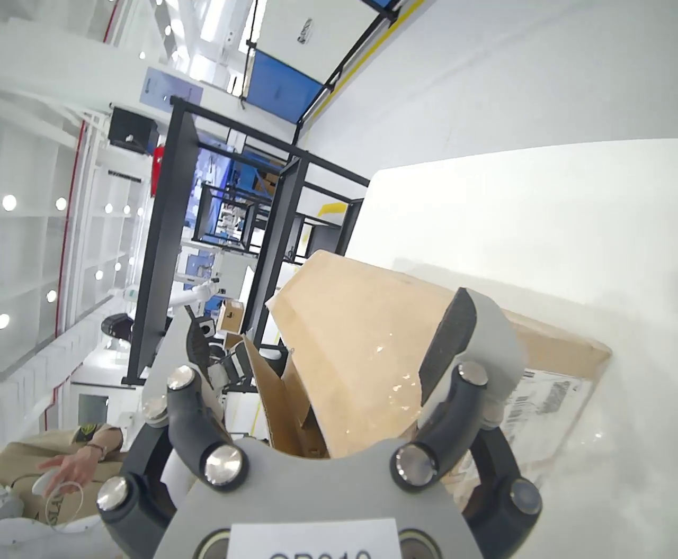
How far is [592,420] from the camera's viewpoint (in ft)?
0.63

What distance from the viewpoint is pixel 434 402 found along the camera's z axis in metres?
0.08

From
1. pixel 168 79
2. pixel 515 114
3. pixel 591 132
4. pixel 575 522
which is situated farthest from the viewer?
pixel 168 79

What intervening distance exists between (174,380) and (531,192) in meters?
0.38

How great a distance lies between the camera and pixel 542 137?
848 mm

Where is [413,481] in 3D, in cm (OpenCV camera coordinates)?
(1.8, 4.4, 5.4)

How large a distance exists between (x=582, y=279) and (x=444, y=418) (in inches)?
10.38

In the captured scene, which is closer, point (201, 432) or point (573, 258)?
point (201, 432)

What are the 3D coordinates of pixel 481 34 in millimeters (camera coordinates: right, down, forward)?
(794, -1272, 1174)

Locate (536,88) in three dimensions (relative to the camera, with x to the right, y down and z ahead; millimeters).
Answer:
(810, -747, 888)

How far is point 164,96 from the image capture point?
3367 mm

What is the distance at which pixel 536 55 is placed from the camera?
2.957ft

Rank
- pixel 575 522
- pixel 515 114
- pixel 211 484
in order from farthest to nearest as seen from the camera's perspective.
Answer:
pixel 515 114 → pixel 575 522 → pixel 211 484

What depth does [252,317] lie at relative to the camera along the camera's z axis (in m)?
1.01

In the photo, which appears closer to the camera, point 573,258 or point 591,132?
point 573,258

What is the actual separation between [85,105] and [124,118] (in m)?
0.57

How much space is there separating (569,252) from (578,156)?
0.11 meters

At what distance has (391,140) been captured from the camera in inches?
67.36

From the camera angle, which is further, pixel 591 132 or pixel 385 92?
pixel 385 92

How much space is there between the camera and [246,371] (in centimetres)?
40.3

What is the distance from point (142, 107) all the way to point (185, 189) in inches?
153.52

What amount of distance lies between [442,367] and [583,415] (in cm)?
23.3

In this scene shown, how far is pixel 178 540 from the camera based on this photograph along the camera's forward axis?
4.8 centimetres
